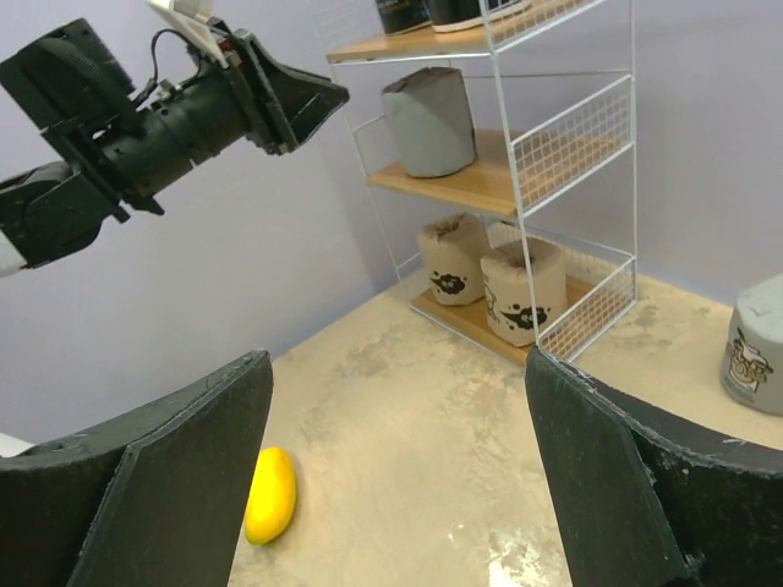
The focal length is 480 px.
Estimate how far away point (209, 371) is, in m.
0.83
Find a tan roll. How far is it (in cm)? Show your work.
Pixel: (453, 243)
Edge pixels: (446, 218), (472, 302)
Apparent span = sqrt((472 - 446)^2 + (302 - 218)^2) = 88 px
Actual span: about 14.1 cm
Depth = focal length * actual span / apparent span = 480 * 14.1 / 88 = 76.9 cm
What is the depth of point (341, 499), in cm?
57.4
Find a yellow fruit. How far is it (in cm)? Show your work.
Pixel: (273, 489)
Edge pixels: (262, 543), (283, 449)
Apparent span = sqrt((283 - 262)^2 + (543 - 449)^2) = 96 px
Actual span: about 11.4 cm
Depth = focal length * actual span / apparent span = 480 * 11.4 / 96 = 57.0 cm
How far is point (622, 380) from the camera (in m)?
0.59
